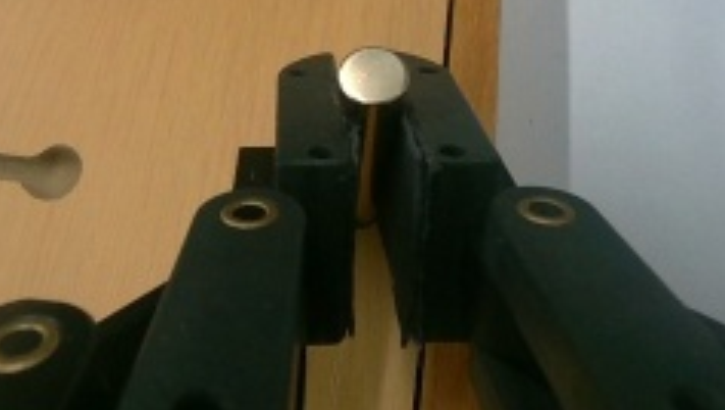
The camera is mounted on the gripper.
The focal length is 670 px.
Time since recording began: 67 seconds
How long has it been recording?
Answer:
It has been recording for 67 seconds.
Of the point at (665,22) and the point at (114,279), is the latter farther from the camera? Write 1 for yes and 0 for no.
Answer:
0
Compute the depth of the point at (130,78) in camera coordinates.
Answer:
~11.8 centimetres
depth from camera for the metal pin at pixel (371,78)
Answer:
~9.4 centimetres
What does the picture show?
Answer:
It shows a close view of a dark gripper with a small metal cylinder between its jaws, in front of light wood and a pale grey area.
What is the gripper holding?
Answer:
The gripper is holding a small, shiny metal pin with a round top.
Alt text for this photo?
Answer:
Black gripper jaws with a shiny round-topped metal piece between them, above a wooden surface.
